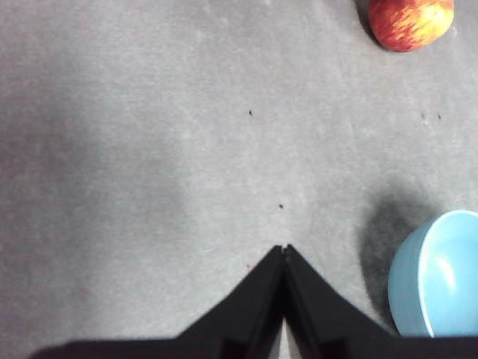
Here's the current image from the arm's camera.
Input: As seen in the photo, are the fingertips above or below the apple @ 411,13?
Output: Below
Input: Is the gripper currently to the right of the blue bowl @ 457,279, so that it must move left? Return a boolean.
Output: False
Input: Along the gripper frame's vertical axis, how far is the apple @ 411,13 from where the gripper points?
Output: Up by 7.9 cm
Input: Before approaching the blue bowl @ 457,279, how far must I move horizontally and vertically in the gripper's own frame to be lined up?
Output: Right by 14.8 cm; down by 13.2 cm
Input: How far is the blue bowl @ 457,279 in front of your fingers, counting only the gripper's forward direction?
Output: 18.1 cm
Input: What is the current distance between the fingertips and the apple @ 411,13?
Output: 29.7 cm
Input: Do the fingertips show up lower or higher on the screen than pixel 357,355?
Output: Higher
